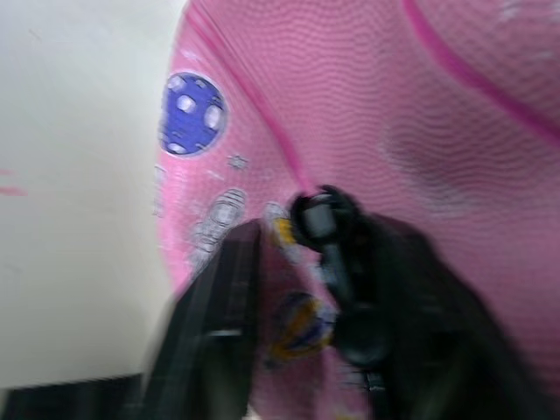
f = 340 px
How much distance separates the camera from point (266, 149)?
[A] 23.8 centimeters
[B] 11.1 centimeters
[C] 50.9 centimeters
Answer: B
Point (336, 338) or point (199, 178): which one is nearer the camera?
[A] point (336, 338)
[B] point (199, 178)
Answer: A
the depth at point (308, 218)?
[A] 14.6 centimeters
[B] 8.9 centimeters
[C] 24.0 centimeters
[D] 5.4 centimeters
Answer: B
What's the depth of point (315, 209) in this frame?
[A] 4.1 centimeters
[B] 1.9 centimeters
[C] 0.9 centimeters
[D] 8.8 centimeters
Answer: D
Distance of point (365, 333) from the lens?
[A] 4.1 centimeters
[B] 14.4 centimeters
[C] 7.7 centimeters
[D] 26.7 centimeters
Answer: C
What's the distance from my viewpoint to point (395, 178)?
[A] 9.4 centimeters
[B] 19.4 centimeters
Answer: A
